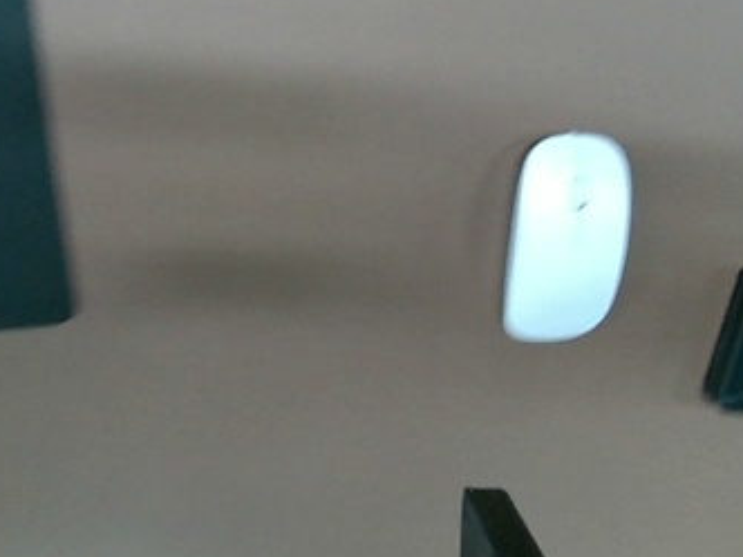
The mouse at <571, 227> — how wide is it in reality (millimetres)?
around 65 mm
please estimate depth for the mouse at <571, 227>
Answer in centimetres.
around 44.5 cm
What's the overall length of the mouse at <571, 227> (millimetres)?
around 115 mm
